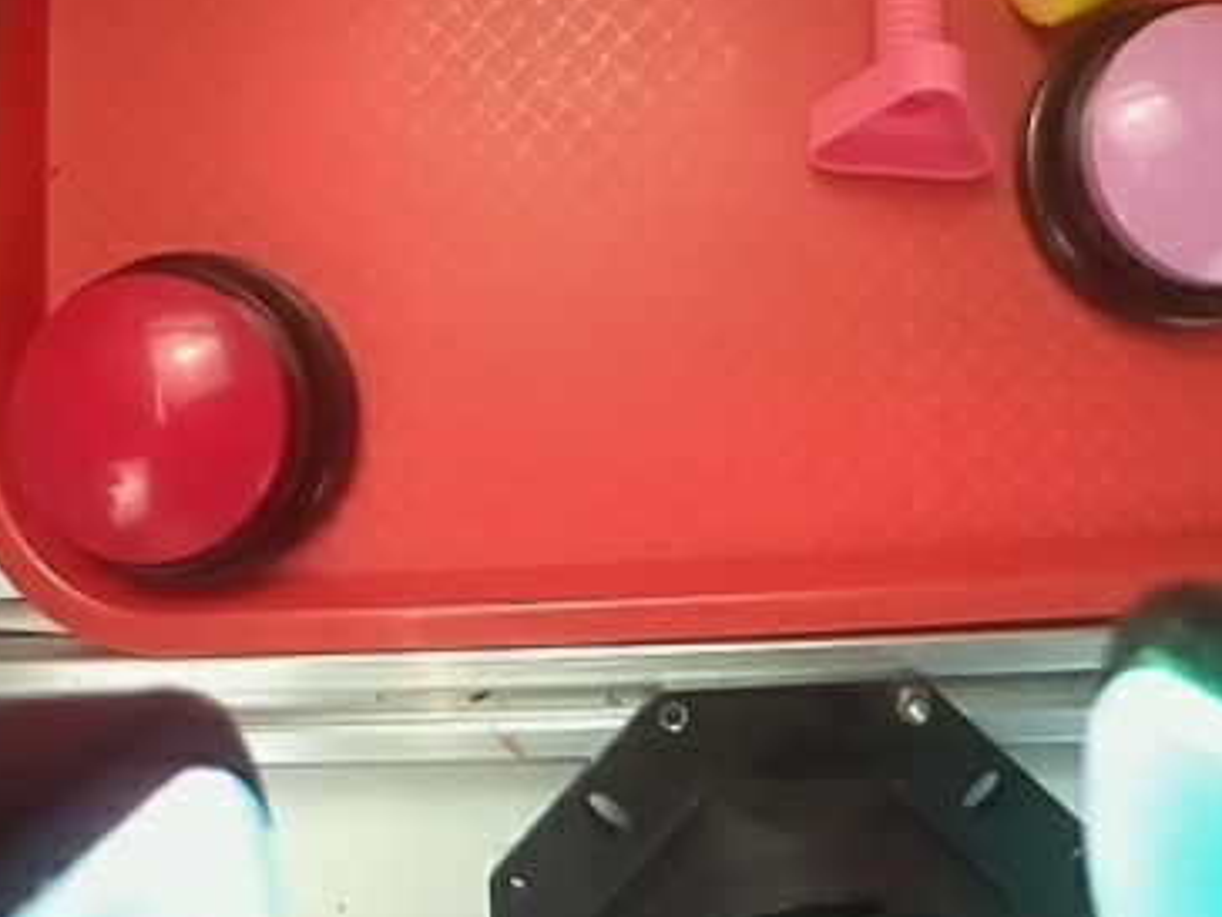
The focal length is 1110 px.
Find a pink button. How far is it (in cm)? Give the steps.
Pixel: (1216, 132)
Endpoints: (1220, 5), (1220, 287)
Apparent size = 287 - 5 = 282 px
Real size ≈ 7.1 cm
Distance from the camera = focal length × real size / apparent size = 1110 × 7.1 / 282 = 27.9 cm
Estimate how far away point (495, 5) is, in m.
0.306
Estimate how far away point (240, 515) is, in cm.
27.2
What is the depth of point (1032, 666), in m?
0.292
